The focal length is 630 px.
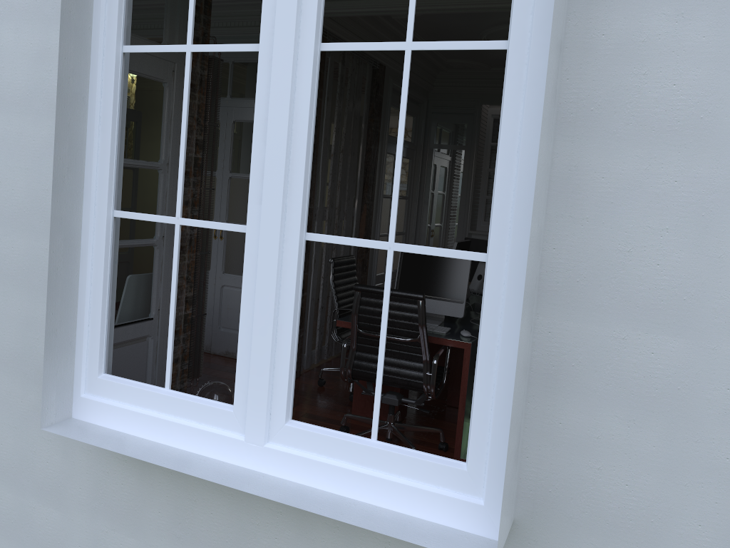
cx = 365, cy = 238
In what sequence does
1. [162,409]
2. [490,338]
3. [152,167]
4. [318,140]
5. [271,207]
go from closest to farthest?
[490,338] < [271,207] < [162,409] < [152,167] < [318,140]

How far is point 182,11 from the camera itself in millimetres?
3559

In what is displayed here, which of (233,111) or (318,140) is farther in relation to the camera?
(233,111)

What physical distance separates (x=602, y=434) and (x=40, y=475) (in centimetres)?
208

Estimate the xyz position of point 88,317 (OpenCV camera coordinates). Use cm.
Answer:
(-95, 27, 216)

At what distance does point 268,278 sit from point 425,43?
2.63 ft

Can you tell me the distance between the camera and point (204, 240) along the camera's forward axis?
391 centimetres

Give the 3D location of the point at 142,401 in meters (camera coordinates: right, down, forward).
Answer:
(-0.73, 0.54, 2.08)

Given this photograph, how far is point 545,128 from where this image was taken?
4.91 feet

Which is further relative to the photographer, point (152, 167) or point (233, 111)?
point (233, 111)

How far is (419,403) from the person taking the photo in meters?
3.77

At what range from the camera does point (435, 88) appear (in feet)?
24.1

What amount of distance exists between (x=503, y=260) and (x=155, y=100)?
2.54 m

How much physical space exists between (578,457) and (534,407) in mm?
166

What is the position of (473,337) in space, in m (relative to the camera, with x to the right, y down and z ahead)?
(0.65, 0.60, 3.79)

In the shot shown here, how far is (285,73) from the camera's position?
1820 millimetres

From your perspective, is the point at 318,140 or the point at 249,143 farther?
the point at 249,143

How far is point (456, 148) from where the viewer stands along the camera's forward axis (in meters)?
7.36

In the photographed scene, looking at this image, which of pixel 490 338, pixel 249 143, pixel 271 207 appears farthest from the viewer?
pixel 249 143

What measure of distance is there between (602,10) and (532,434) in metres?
1.13

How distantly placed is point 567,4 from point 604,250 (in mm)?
642

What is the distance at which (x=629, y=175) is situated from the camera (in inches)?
63.0

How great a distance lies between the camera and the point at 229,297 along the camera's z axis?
5541 mm
